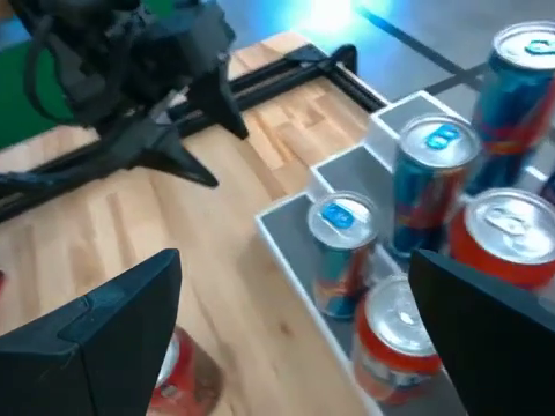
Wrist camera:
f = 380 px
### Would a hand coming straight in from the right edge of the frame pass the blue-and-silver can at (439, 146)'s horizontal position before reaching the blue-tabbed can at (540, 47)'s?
No

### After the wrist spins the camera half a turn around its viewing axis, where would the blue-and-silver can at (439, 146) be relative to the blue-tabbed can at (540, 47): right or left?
Right

